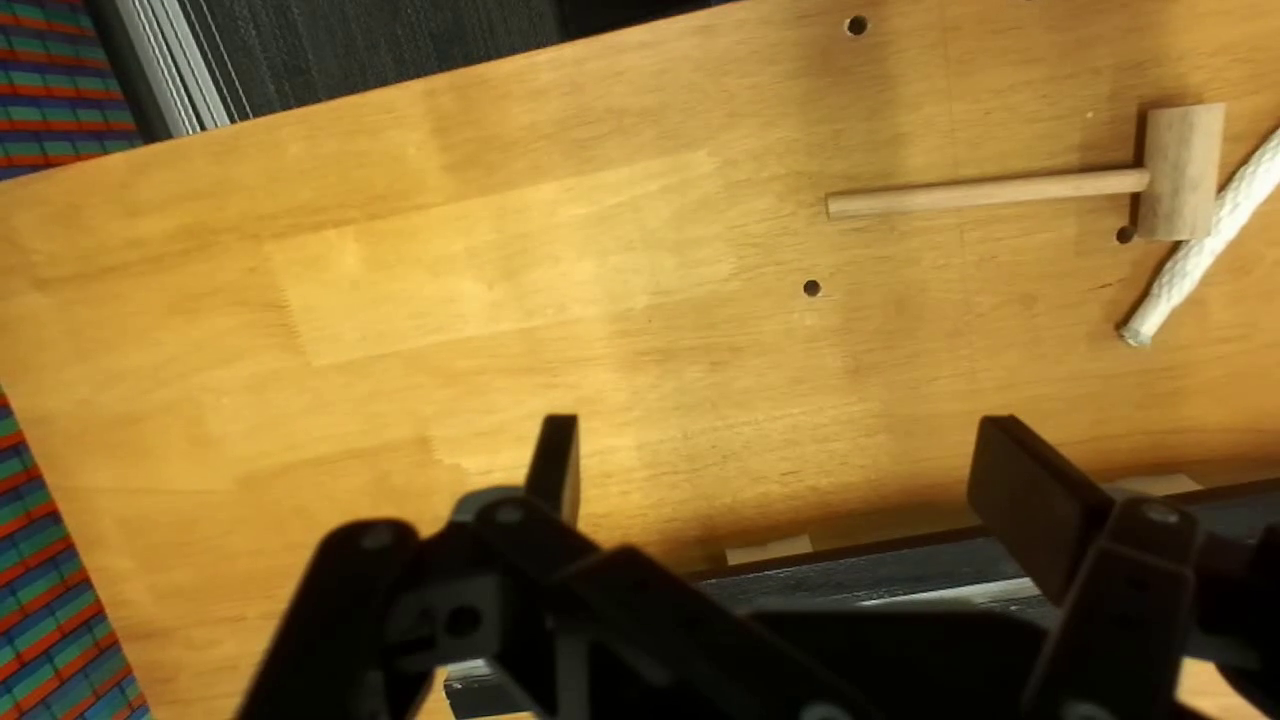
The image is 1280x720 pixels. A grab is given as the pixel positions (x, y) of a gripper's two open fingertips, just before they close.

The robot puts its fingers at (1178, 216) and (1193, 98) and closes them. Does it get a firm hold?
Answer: No

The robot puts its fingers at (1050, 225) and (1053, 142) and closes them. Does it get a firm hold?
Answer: Yes

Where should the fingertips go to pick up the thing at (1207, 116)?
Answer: [[1082, 238], [1089, 124]]

